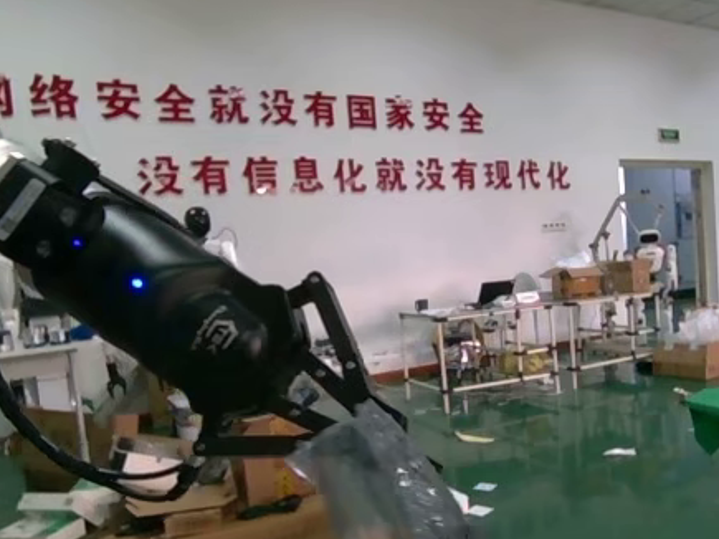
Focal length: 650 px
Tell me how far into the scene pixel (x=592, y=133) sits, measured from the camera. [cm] Looks like 615.0 centimetres.
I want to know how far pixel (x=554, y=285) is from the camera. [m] The camera is 5.040 metres from pixel (x=554, y=285).
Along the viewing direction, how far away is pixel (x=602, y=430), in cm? Approximately 377.6 centimetres.
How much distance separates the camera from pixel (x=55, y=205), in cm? About 31.3 centimetres from the camera.
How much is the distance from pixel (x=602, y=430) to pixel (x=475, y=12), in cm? About 378.1 centimetres apart.
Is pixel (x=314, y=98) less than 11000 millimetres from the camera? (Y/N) Y
